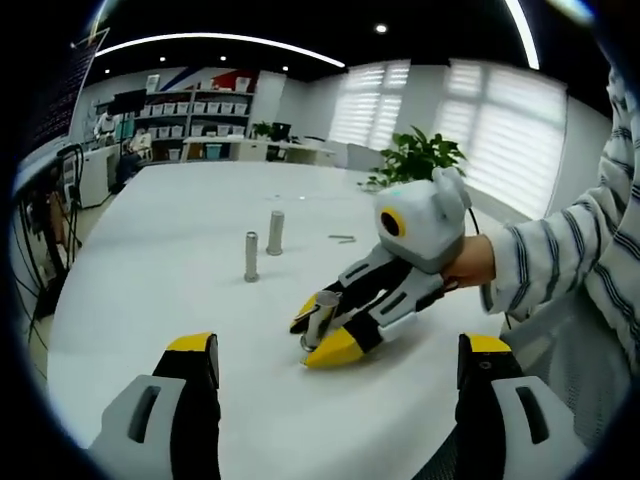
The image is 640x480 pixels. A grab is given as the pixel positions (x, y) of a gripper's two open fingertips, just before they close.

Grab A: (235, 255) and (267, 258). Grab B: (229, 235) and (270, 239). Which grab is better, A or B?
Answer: A

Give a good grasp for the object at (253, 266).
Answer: [[235, 259], [266, 254]]

